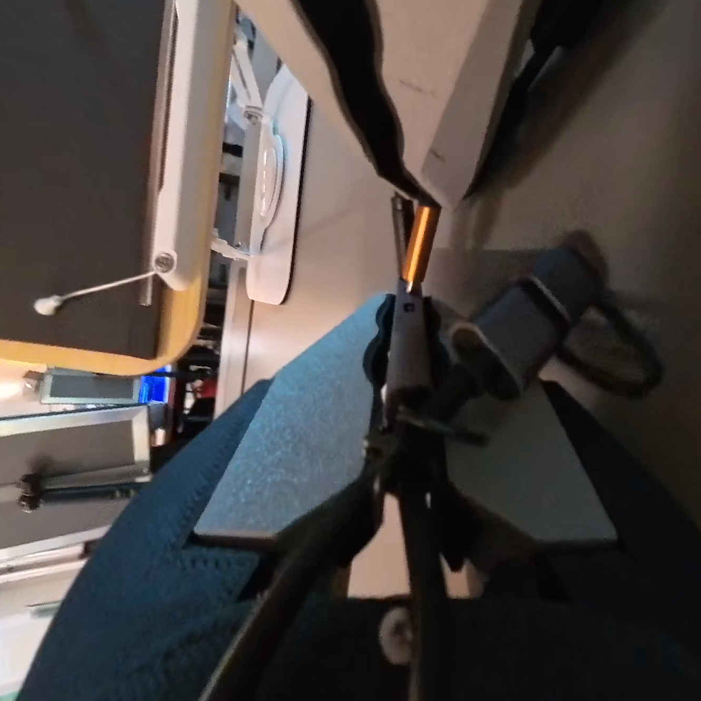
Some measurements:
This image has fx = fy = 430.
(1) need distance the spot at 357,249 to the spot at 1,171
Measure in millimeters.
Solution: 234 millimeters
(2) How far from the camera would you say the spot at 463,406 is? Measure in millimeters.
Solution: 84 millimeters
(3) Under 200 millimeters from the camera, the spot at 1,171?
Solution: nope
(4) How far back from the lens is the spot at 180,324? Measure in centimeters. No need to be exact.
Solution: 30 centimeters
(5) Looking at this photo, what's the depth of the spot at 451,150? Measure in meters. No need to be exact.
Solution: 0.08 meters
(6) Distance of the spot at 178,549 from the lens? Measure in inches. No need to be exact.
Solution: 3 inches
